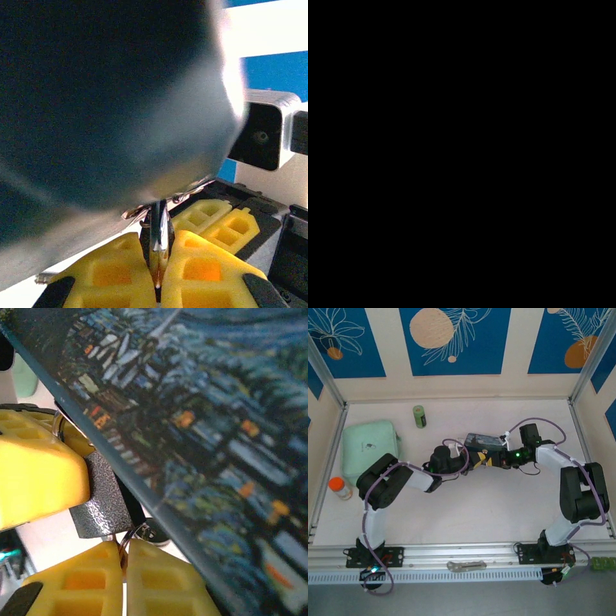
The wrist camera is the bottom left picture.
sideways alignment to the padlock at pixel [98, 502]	9 millimetres to the left.
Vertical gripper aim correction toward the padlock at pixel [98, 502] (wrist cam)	Up.
